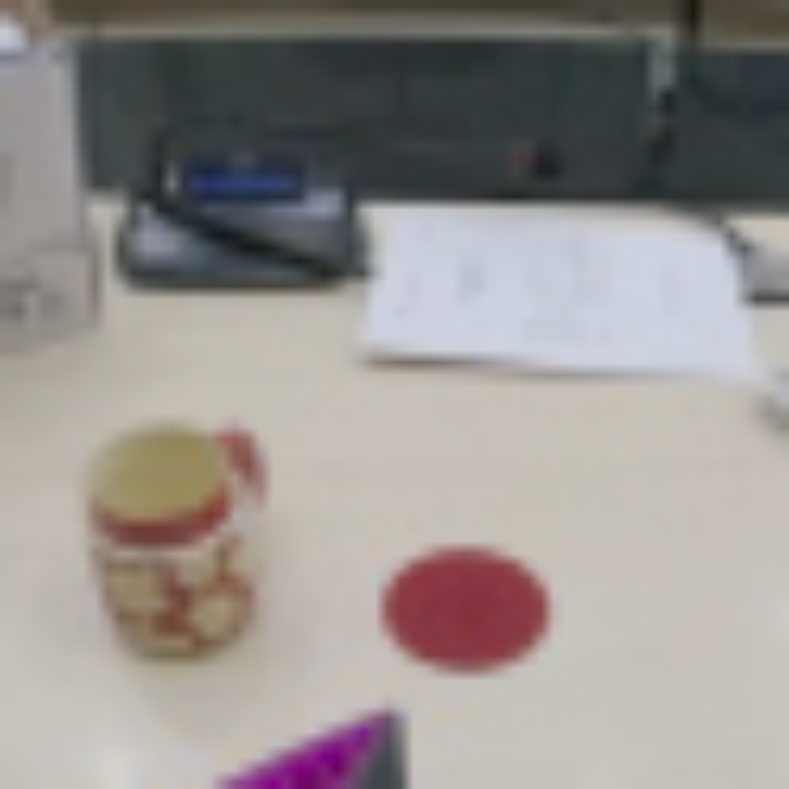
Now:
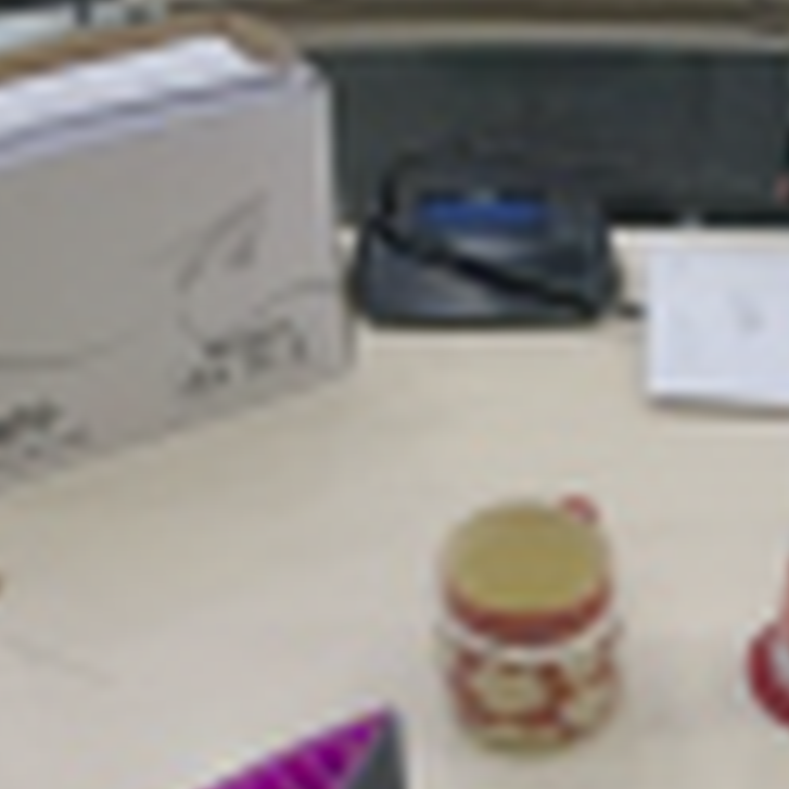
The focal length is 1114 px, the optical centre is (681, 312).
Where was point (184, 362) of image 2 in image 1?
out of view
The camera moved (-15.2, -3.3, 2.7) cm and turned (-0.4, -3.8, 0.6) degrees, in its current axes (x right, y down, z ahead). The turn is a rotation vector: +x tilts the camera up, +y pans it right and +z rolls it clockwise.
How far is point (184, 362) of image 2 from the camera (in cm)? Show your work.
In image 1: out of view, so can't triangulate
Estimated depth ≈ 66.3 cm
